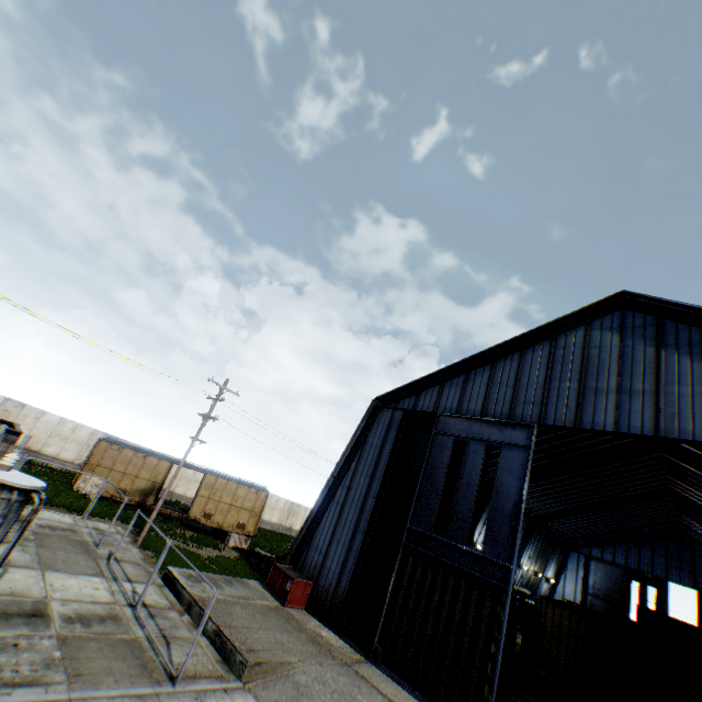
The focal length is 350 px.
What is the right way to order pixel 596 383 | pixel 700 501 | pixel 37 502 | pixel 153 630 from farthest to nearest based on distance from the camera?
pixel 700 501, pixel 596 383, pixel 153 630, pixel 37 502

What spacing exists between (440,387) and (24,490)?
54.3 feet

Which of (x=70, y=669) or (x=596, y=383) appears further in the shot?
(x=596, y=383)

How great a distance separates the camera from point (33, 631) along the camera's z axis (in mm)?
8688

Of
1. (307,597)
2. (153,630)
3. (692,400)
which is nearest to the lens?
(153,630)

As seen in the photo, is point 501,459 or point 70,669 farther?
point 501,459

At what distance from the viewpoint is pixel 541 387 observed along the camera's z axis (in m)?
15.5

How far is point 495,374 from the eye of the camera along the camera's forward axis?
17.2m

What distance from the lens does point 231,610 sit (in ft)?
43.3

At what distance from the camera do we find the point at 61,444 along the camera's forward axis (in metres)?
27.6

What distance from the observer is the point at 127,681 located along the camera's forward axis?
27.2ft

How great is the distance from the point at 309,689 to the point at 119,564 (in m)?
9.51

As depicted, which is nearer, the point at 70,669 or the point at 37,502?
the point at 70,669

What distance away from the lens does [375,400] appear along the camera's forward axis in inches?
818

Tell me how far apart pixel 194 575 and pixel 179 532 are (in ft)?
34.7

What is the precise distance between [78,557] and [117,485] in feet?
40.1

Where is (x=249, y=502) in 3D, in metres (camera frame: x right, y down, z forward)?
(-7.92, 11.86, 27.39)

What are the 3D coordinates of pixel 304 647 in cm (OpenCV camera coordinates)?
(-166, 1059, 1253)

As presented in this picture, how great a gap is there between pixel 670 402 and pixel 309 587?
1687cm

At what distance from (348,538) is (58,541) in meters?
12.4

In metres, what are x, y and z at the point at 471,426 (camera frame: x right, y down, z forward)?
(5.62, 3.52, 16.42)

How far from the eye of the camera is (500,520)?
44.7 ft

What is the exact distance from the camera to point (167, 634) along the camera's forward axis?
35.8 ft
